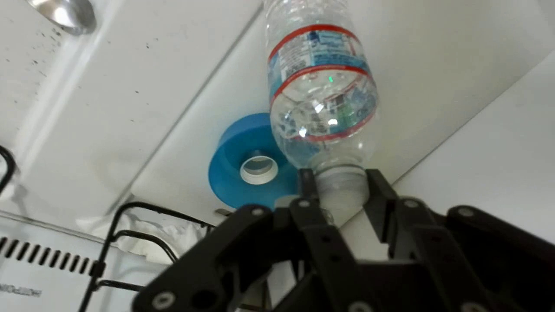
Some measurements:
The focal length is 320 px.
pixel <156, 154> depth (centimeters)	35.8
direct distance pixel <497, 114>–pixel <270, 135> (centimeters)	30.2
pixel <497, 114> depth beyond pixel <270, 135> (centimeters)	7.3
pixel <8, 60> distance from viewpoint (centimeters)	29.1
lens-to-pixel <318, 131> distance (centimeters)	16.1
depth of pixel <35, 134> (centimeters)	32.9
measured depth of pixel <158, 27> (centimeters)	28.3
